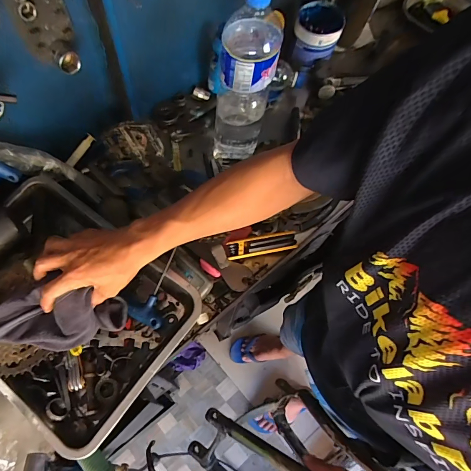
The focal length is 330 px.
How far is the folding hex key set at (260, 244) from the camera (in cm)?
60.6
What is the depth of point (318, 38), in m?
0.709
